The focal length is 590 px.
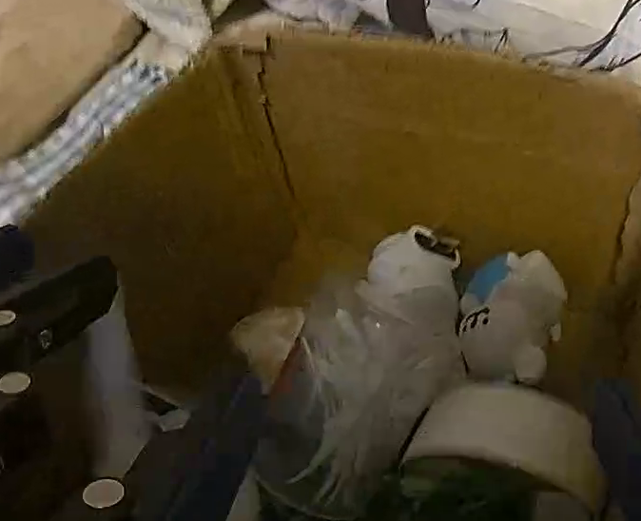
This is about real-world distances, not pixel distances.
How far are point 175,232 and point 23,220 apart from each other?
8.3 cm

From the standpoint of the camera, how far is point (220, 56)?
0.857ft

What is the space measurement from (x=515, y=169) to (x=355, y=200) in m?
0.10

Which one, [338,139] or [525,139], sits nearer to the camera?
[525,139]

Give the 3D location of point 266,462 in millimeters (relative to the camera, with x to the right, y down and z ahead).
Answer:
(-24, 81, 227)

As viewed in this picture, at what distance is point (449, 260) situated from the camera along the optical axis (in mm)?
292

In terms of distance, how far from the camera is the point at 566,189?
236 millimetres

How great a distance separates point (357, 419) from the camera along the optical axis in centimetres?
22.0

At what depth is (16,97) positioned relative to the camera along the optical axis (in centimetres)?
46.9

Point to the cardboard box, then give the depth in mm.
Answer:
(429, 118), 246 mm

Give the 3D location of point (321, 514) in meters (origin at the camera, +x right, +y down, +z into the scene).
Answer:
(-0.003, 0.103, 0.224)

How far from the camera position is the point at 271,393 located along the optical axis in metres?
0.23

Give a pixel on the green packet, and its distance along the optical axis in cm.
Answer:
(467, 504), 19.3 cm

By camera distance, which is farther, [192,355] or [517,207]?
[192,355]

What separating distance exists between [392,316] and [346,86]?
0.11 meters

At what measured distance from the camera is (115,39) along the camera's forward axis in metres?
0.55

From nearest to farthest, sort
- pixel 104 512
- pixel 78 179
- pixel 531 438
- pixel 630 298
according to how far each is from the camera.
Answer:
pixel 104 512 → pixel 531 438 → pixel 78 179 → pixel 630 298

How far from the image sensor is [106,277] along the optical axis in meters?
0.16

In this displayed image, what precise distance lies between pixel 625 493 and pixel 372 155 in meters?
0.22
